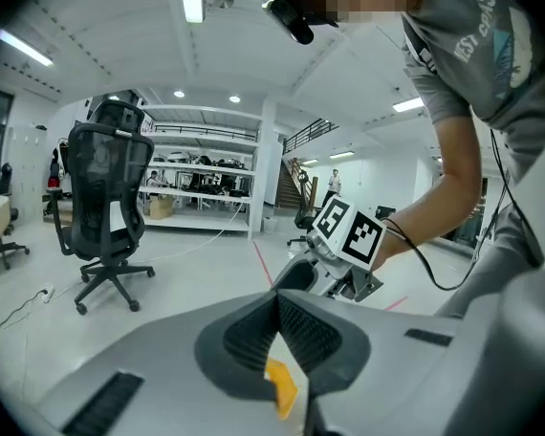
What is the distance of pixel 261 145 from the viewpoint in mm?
2222

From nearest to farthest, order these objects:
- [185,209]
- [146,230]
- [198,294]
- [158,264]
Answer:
[198,294] < [158,264] < [146,230] < [185,209]

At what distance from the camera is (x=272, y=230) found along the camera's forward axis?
2.383m

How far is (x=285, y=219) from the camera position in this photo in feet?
10.284

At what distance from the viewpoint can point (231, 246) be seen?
1.726 metres

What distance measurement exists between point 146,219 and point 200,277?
5.032 ft

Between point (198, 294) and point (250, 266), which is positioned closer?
point (198, 294)

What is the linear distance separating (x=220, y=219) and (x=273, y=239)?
913 millimetres

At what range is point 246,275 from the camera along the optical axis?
1225mm

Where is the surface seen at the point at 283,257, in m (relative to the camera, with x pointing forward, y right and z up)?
(1.584, 0.123, -0.449)

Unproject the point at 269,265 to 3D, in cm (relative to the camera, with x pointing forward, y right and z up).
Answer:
(141.9, -3.6, -48.2)

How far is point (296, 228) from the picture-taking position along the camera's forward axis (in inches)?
101.61

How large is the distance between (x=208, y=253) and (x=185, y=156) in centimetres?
147.1

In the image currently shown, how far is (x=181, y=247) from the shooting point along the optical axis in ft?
4.993

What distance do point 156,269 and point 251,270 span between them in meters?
0.891

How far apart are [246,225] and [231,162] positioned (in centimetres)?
98.2

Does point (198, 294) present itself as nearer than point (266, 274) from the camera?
Yes

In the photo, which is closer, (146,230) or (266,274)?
(266,274)

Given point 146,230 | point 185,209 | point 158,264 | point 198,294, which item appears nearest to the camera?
point 198,294

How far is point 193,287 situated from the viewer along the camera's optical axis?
3.197 ft

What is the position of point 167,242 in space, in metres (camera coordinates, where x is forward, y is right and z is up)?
(1.563, -1.303, -0.301)

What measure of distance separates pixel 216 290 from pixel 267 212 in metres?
2.020

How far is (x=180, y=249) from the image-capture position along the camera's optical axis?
58.14 inches
